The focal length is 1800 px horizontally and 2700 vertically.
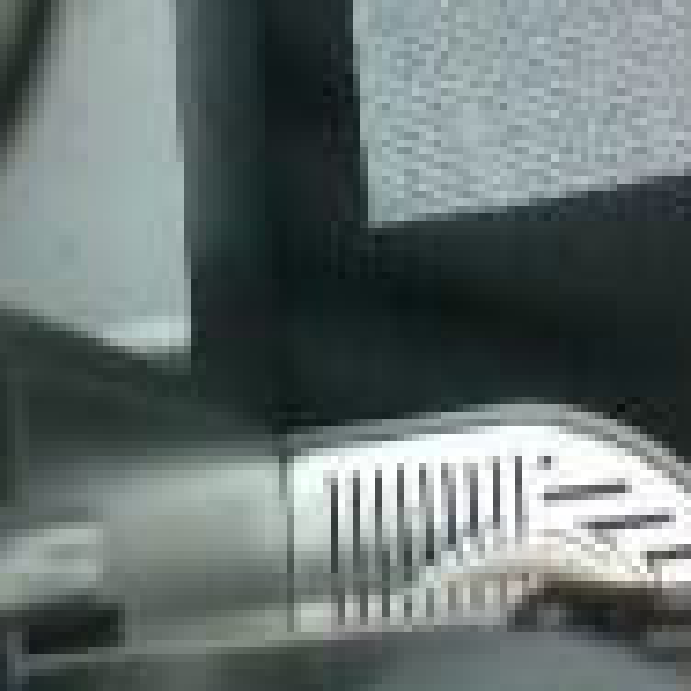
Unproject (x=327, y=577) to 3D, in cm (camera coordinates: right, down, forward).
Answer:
(-0.5, 3.8, 44.5)

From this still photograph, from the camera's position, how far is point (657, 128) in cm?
46.2

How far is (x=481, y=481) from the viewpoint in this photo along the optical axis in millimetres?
440

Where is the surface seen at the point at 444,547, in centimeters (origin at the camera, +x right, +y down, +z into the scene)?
(2.4, 3.3, 44.1)

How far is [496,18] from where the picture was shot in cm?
46.8

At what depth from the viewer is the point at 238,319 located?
15.64 inches

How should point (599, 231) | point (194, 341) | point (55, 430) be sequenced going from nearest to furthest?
point (55, 430), point (194, 341), point (599, 231)

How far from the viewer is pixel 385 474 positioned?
1.455 feet

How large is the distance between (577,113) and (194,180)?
5.72 inches

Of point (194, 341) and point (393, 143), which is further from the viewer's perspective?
point (393, 143)

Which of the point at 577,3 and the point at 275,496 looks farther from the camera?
the point at 577,3

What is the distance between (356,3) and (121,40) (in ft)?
0.47

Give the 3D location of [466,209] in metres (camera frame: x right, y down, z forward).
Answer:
(0.031, -0.023, 0.466)

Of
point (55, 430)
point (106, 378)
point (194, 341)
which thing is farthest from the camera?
point (194, 341)

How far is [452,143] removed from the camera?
1.533 feet

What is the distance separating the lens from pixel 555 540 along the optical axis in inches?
17.14

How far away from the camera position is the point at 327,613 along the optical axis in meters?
0.45

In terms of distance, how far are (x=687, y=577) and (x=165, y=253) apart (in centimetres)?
15.4

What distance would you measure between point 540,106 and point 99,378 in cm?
22.3

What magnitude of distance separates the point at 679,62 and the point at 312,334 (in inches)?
4.07

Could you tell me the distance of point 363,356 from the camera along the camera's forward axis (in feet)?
1.53

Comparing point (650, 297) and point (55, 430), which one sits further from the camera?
point (650, 297)
